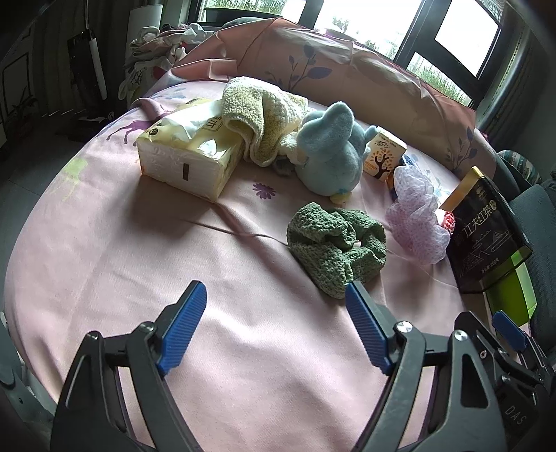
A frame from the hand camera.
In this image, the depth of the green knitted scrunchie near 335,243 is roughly 174 millimeters.
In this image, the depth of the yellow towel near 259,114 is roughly 180 millimeters.
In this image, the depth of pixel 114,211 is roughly 151 millimeters.
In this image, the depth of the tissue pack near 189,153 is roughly 153 millimeters.
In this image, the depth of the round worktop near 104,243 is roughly 132 millimeters.
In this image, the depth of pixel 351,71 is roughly 425 millimeters.
